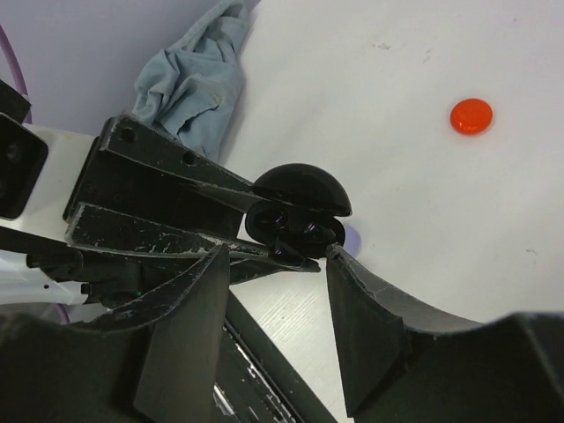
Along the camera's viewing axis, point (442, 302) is 41.1 cm out.
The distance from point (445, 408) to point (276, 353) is 44.8 cm.
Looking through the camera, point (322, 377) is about 43.7 cm away.
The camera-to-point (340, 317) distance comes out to 11.5 cm.
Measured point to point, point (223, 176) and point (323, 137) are 36.5 cm apart.
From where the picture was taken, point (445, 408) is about 5.0 cm away.
